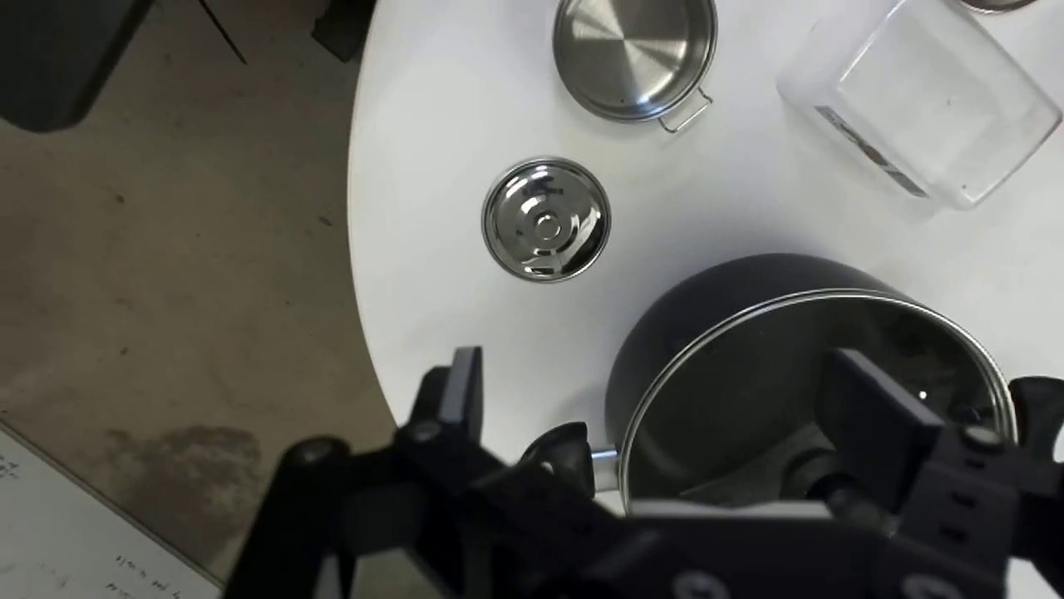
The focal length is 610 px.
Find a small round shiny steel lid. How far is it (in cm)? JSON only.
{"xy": [544, 206], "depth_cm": 44.6}
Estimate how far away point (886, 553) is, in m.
0.08
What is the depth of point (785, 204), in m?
0.45
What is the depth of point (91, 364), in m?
1.35
